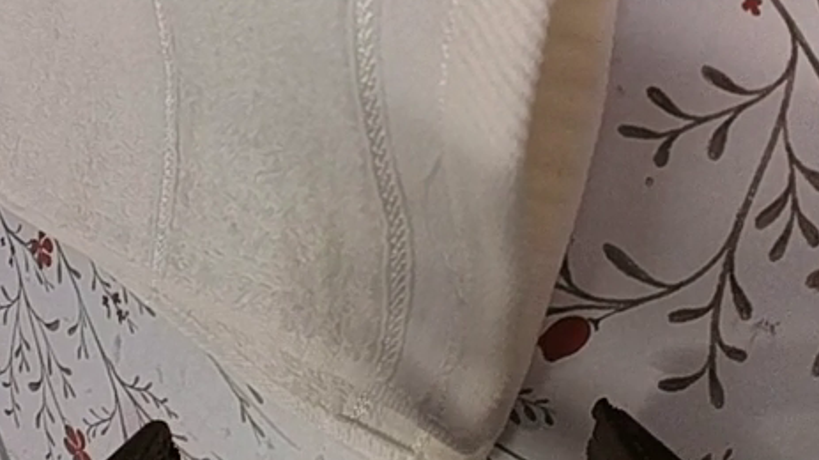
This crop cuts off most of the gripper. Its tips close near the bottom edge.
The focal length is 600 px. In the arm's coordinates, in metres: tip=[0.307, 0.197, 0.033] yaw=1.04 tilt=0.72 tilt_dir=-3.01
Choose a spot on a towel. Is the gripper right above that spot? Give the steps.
Towel: pixel (298, 213)
Spot straight below the gripper: (438, 414)
Offset right in the image ~ -0.028 m
Offset up in the image ~ 0.042 m
Image right, in the arm's axes = (cos(yaw), sin(yaw)) = (cos(1.04), sin(1.04)) = (0.506, 0.862)
Image up, in the arm's axes = (-sin(yaw), cos(yaw)) = (-0.862, 0.506)
Move = offset right * image right + offset up * image up = -0.028 * (0.506, 0.862) + 0.042 * (-0.862, 0.506) = (-0.050, -0.003) m
Target = tip + move = (0.307, 0.197) + (-0.050, -0.003) = (0.257, 0.194) m
Length of the move = sqrt((-0.050)**2 + (-0.003)**2) = 0.050 m
Lined up (within 0.02 m)? 0.050 >= 0.02, so no
